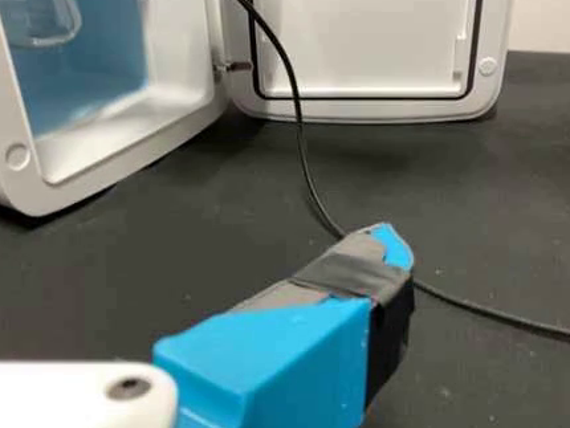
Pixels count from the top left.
> Roughly how far is the point at (564, 172) from the open door at (363, 37) in the actual scene? Give it in centimeters. A rough figure will do.
21 cm
> Is the open door at (363, 37) more than 30 cm from where the picture was taken?
yes
> the point at (366, 11) or the point at (9, 149) nearer to camera
the point at (9, 149)
> Give the depth of the point at (86, 341) relative to the camera. Give it in centimeters. A rough figure will do.
33 cm
> Along the viewing direction, how far away is the point at (564, 172)? Give it in centimeters. A rough figure will do.
46 cm
> Am I right that the point at (166, 284) is closer to the camera than the point at (389, 420), or not?
no
